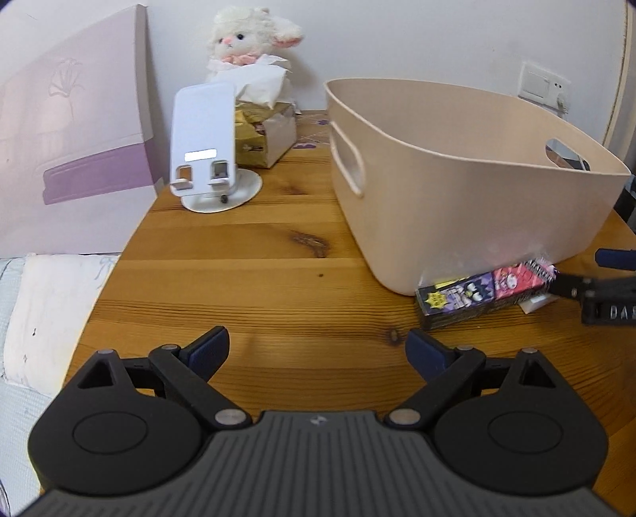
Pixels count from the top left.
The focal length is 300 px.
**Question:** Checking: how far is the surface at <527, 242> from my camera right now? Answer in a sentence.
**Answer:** From the viewpoint of this photo, the surface at <527, 242> is 17.1 cm away.

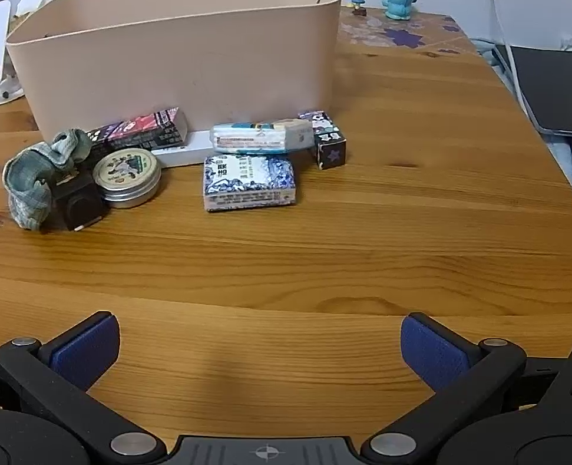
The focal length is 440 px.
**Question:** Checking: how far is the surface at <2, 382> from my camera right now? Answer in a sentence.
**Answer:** From the viewpoint of this photo, the surface at <2, 382> is 7.5 cm away.

